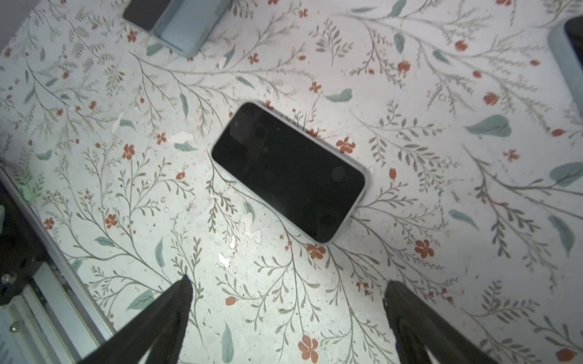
Fingers up or down in cam image for the phone case at (274, 111)	up
fingertip plane to the phone case at (274, 111)	16.5 centimeters
gripper lateral delta to the phone case at (274, 111)	left by 1.8 centimeters
